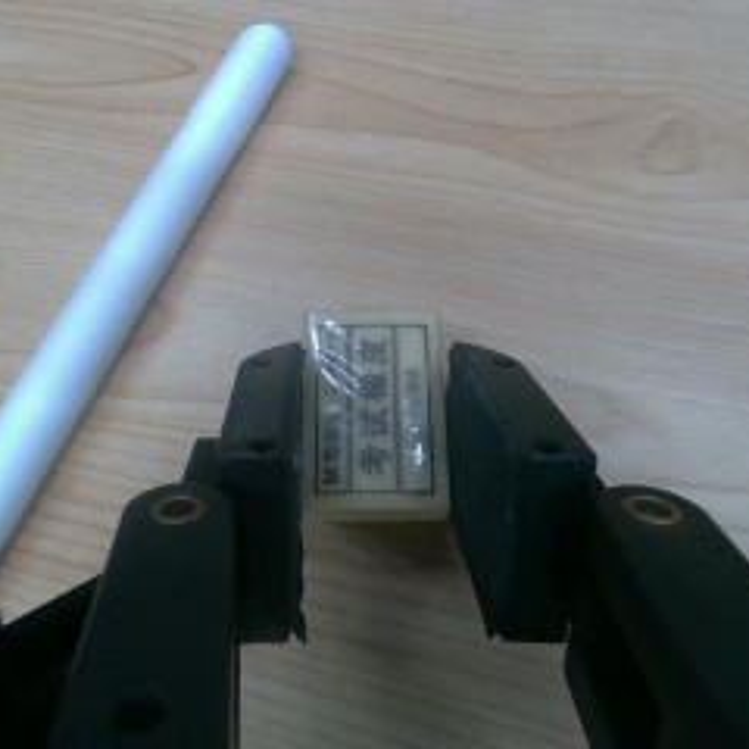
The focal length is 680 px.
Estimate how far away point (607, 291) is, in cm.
12.6
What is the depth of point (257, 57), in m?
0.14
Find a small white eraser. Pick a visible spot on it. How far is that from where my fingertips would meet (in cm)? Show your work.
Where the fingertips would meet: at (361, 413), depth: about 11.2 cm
Small white eraser: at (376, 413), depth: about 9.4 cm
Ahead = object depth - fingertip depth = 9.4 - 11.2 = -1.8 cm
Right of the fingertips: about 0.1 cm
Down from the fingertips: about -0.1 cm
Distance = sqrt(ahead^2 + right^2 + down^2) = sqrt((-1.8)^2 + 0.1^2 + (-0.1)^2) = 1.8 cm
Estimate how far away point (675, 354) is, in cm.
12.0
